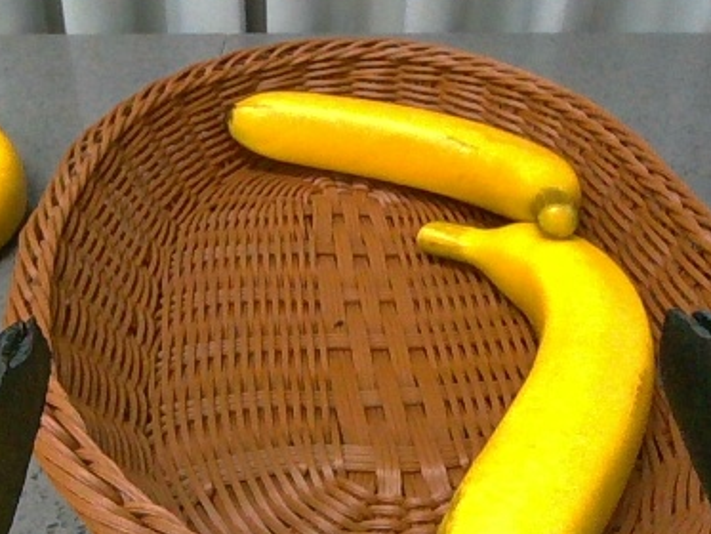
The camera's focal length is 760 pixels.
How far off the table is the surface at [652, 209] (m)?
0.058 m
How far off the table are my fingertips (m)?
0.156 m
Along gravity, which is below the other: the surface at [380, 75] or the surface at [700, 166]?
The surface at [700, 166]
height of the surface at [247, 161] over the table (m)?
0.019 m
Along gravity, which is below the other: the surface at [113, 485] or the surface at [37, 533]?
The surface at [37, 533]
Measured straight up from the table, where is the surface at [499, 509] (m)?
0.051 m
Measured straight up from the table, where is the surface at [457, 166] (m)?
0.044 m
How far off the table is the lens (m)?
0.226 m
